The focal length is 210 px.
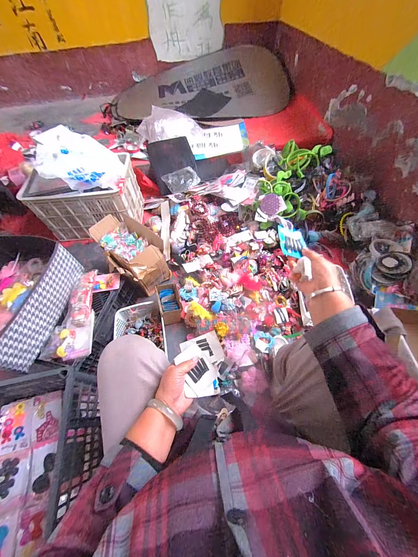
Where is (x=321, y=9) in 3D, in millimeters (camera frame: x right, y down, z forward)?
(733, -1752, 1355)

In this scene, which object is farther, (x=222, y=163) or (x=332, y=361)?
(x=222, y=163)

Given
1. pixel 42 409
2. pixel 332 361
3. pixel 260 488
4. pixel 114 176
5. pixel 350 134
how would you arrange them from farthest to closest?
pixel 350 134 → pixel 114 176 → pixel 42 409 → pixel 332 361 → pixel 260 488

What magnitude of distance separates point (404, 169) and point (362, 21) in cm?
88.5

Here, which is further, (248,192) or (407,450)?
(248,192)

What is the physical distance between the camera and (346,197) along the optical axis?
1084 millimetres

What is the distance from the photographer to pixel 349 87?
4.086ft

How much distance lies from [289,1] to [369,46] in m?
1.02

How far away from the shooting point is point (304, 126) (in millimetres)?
1450

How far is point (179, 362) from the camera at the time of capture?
1.434 ft

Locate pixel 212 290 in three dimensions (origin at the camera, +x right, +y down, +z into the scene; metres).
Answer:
(0.017, 0.056, 0.943)

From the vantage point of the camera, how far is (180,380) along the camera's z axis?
0.40 m

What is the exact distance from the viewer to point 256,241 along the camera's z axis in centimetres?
111.1

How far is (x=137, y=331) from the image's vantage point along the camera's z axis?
2.850ft

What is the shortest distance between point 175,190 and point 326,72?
1.49 m

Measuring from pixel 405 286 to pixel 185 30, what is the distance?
250.0 centimetres

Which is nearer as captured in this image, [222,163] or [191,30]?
[222,163]

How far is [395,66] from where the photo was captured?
983 mm

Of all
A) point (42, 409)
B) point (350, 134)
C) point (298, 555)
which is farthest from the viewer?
point (350, 134)

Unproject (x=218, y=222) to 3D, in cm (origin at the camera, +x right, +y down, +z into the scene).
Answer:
(5.2, -30.0, 112.1)

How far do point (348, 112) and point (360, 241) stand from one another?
87.8 centimetres

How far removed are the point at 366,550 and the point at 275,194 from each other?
3.602 ft

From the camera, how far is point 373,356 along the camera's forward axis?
30.6 centimetres
